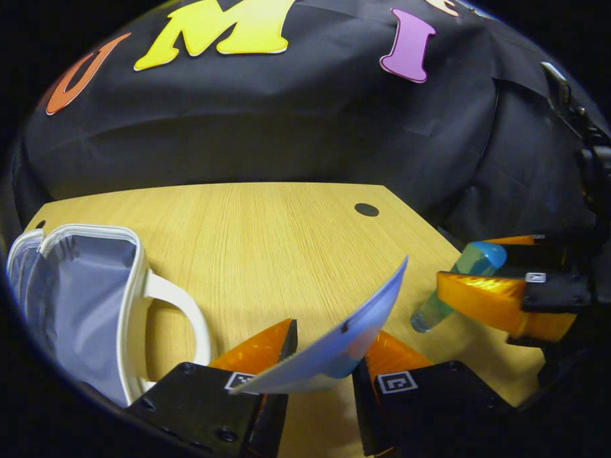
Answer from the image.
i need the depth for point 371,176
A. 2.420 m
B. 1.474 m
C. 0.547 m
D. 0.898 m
C
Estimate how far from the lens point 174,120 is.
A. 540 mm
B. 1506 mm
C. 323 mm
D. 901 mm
C
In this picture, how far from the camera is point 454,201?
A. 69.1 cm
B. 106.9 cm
A
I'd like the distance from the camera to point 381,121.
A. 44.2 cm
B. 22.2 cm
A
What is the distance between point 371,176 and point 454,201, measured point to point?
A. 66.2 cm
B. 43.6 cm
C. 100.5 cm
B
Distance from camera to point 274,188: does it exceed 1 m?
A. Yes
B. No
B
